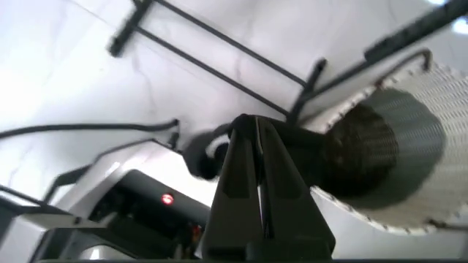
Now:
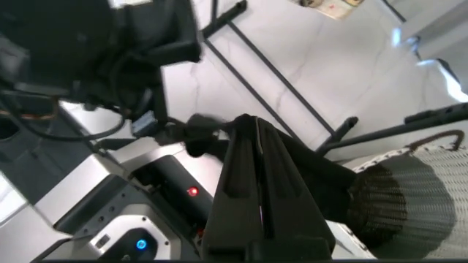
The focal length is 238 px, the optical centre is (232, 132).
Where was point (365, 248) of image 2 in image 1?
[350, 209]
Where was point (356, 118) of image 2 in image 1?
[324, 60]
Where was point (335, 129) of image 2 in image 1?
[305, 79]
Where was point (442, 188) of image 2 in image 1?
[425, 109]
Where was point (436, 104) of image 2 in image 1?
[407, 17]
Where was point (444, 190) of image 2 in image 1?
[428, 111]
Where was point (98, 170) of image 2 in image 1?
[32, 232]
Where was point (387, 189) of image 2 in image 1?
[373, 125]
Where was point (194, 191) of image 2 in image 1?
[169, 196]
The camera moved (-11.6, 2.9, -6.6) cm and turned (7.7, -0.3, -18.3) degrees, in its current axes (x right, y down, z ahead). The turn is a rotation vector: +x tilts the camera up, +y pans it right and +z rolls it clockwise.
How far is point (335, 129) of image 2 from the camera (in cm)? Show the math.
In image 1: (305, 79)
Lens distortion: small
Corrected for the turn = (305, 79) rotated by (-7.7, 0.3, 18.3) degrees = (313, 136)
Parallax in x = 313 - 335 = -22 px
Pixels from centre = 313 - 232 = 81 px
Depth = (focal length × move right - pixels from centre × move ahead) / parallax = (238 × (-11.6) - 81 × (-6.6)) / (-22) = (-2760.8 - (-534.6)) / (-22) = -2226.2 / (-22) = 101.2 cm
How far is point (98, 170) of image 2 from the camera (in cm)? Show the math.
In image 1: (32, 232)
Lens distortion: small
Corrected for the turn = (32, 232) rotated by (-7.7, 0.3, 18.3) degrees = (-3, 198)
Parallax in x = -3 - 98 = -101 px
Pixels from centre = -3 - 232 = -235 px
Depth = (focal length × move right - pixels from centre × move ahead) / parallax = (238 × (-11.6) - (-235) × (-6.6)) / (-101) = (-2760.8 - 1551) / (-101) = -4311.8 / (-101) = 42.7 cm
